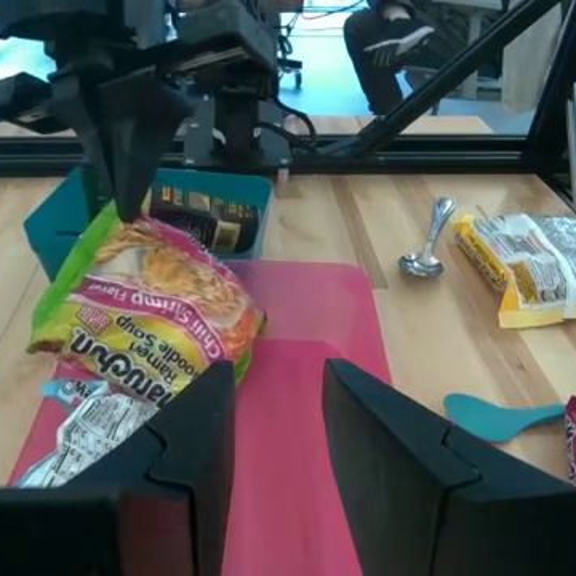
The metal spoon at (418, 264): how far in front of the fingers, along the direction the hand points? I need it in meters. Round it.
0.34 m

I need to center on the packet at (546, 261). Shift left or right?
Right

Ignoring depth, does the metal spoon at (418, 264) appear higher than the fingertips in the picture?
Yes

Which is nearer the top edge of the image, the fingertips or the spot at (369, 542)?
The fingertips

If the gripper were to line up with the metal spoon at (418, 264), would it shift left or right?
Right

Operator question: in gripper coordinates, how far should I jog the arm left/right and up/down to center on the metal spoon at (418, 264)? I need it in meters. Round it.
0.15 m to the right and 0.08 m down

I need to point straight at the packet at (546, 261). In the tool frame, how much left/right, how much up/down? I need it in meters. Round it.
0.24 m to the right and 0.06 m down

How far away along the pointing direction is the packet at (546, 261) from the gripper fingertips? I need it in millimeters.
308 mm

